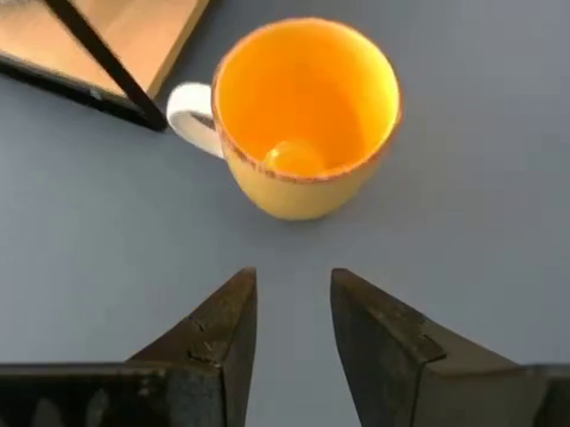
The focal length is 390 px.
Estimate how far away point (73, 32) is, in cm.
20.1
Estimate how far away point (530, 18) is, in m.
0.310
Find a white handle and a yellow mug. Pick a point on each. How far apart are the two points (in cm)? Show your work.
White handle: at (189, 104), depth ≈ 19.5 cm
Yellow mug: at (299, 102), depth ≈ 21.3 cm
Offset in the image plane ≈ 5.8 cm
Depth offset = 21.3 − 19.5 = 1.8 cm
Total distance = √(offset in the image plane² + depth offset²) = √(5.8² + 1.8²) = 6.1 cm
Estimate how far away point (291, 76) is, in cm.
19.9
